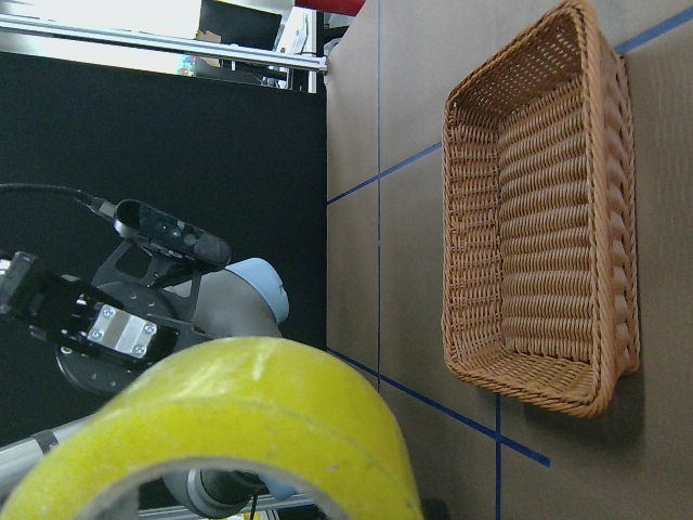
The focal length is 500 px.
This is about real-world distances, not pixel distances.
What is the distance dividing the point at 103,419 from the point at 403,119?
86.5 centimetres

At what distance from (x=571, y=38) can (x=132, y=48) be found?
1.152 meters

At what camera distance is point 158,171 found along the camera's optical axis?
1274 mm

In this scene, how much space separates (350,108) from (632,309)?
916mm

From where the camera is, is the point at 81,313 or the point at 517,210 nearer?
the point at 81,313

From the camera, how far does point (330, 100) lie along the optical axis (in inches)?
54.01

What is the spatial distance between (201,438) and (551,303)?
474 millimetres

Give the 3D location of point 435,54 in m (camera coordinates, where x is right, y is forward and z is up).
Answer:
(0.138, 0.784, 0.319)

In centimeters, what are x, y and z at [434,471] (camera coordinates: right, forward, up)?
(13.3, 76.7, -32.7)

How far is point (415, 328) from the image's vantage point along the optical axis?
0.839 m

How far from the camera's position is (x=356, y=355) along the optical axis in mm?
1128

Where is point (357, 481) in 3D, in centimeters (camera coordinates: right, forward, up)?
(0.2, 9.8, -4.4)

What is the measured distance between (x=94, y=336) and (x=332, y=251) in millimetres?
1024

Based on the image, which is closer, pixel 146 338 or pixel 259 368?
pixel 259 368

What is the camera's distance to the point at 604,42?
0.409m

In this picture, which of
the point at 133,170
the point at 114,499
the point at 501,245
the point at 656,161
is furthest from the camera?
the point at 133,170

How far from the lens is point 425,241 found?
81.2 cm

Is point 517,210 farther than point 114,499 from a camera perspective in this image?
Yes

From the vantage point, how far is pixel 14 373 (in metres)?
1.124

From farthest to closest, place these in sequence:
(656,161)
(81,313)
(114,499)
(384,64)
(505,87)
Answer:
(384,64) → (505,87) → (656,161) → (81,313) → (114,499)

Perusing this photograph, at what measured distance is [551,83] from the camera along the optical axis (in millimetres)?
503

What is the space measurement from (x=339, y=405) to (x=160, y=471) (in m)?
0.037

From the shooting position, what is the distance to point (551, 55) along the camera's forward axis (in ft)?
1.556
